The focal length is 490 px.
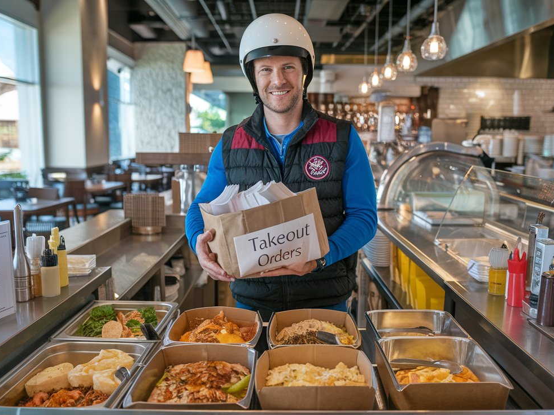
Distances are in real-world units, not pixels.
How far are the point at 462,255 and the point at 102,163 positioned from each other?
10.2 metres

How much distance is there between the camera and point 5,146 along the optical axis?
9295mm

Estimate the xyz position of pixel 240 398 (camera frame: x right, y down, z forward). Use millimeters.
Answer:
(-90, 473, 1215)

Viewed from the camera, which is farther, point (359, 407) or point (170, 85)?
point (170, 85)

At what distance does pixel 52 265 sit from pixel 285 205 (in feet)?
3.17

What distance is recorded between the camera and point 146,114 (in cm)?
1538

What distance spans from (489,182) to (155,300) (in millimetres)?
2292

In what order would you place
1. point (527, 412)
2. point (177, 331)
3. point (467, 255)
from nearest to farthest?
point (527, 412) → point (177, 331) → point (467, 255)

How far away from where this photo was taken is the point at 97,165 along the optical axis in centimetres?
1100

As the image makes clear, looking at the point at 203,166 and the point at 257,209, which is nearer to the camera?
the point at 257,209

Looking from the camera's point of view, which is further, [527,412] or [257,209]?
[257,209]

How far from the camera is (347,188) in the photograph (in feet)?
6.28

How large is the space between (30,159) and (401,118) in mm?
8348

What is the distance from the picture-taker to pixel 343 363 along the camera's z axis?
1.31 meters

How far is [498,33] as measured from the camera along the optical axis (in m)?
6.64

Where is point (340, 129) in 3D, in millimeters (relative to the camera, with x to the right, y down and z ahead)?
(252, -306, 1922)

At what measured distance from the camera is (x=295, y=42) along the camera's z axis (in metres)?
1.82

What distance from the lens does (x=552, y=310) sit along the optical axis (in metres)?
1.50

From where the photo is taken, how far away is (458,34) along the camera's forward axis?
817cm

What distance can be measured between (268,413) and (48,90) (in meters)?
10.5

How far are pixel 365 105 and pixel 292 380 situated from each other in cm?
1251

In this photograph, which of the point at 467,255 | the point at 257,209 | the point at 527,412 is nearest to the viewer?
the point at 527,412

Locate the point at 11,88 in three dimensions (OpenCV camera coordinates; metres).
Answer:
(-5.04, -2.26, 9.46)
